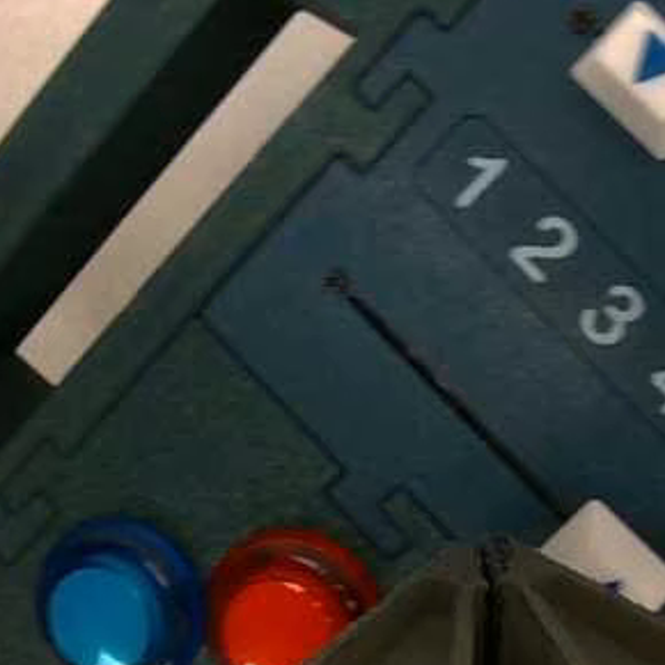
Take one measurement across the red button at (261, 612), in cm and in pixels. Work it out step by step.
Real span ≈ 2.8 cm
Endpoints: (217, 652), (339, 544)
Span in pixels = √((339 − 217)² + (652 − 544)²) = 163 px
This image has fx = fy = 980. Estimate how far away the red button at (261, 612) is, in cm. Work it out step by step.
Depth = focal length × real span ÷ span in pixels = 980 × 2.8 ÷ 163 = 16.8 cm
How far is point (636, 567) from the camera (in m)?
0.15
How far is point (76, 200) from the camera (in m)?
0.17
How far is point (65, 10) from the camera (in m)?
0.26
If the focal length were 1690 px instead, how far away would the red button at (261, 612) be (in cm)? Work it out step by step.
Depth = focal length × real span ÷ span in pixels = 1690 × 2.8 ÷ 163 = 29.0 cm
